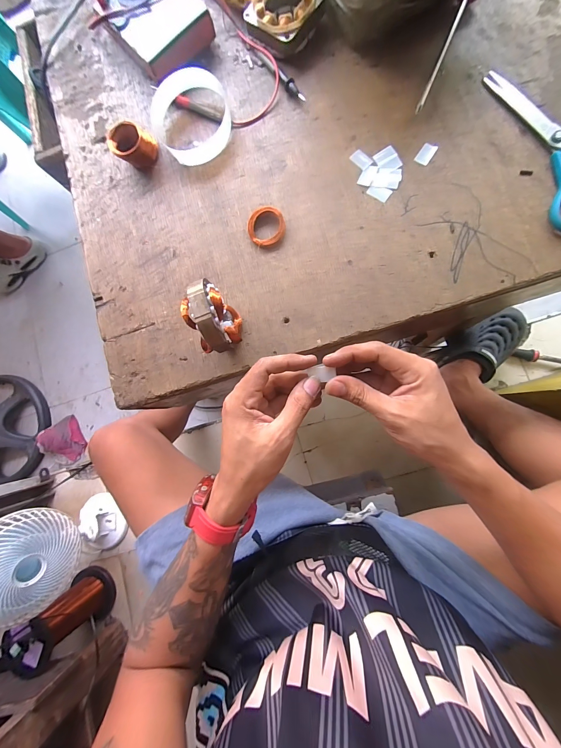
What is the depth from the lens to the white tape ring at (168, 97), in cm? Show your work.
Edge pixels: (191, 66), (190, 166)
Real span across the view ≈ 12.5 cm
Span in pixels = √((191 - 190)² + (166 - 66)²) = 100 px
Focal length ≈ 290 px
Depth = focal length × real span / span in pixels = 290 × 12.5 / 100 = 36.2 cm
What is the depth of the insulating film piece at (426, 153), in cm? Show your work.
Edge pixels: (432, 144), (419, 165)
Real span across the view ≈ 2.7 cm
Span in pixels = √((432 - 419)² + (165 - 144)²) = 25 px
Depth = focal length × real span / span in pixels = 290 × 2.7 / 25 = 31.3 cm
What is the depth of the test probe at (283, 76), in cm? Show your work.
Edge pixels: (262, 53), (304, 102)
Real span across the view ≈ 8.1 cm
Span in pixels = √((304 - 262)² + (102 - 53)²) = 65 px
Depth = focal length × real span / span in pixels = 290 × 8.1 / 65 = 36.1 cm
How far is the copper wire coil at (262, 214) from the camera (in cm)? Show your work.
Edge pixels: (266, 205), (266, 248)
Real span across the view ≈ 5.1 cm
Span in pixels = 248 - 205 = 43 px
Depth = focal length × real span / span in pixels = 290 × 5.1 / 43 = 34.4 cm
